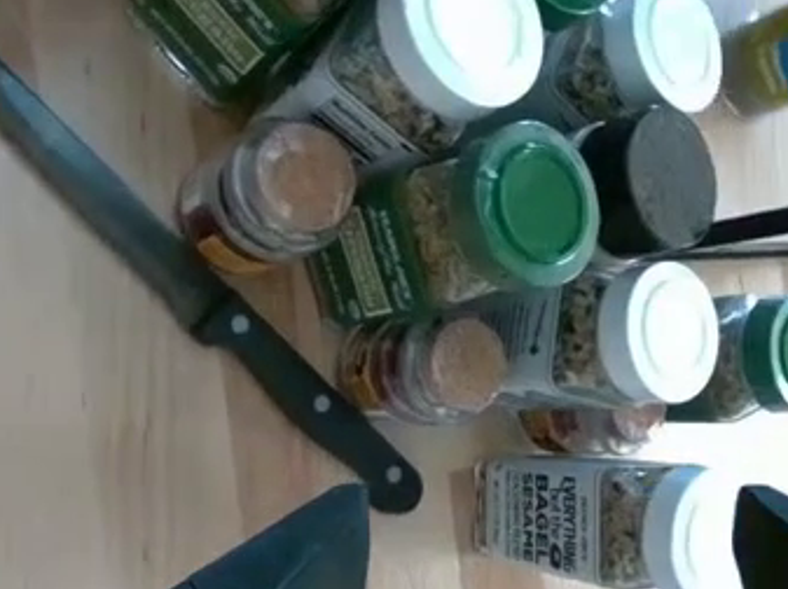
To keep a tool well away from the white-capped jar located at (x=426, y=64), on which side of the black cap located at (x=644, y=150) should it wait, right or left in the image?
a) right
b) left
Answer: a) right
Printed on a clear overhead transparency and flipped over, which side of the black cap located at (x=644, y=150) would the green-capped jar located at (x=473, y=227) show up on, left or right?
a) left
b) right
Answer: b) right
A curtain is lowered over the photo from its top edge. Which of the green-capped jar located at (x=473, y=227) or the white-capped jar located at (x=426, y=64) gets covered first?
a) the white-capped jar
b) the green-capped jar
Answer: a) the white-capped jar
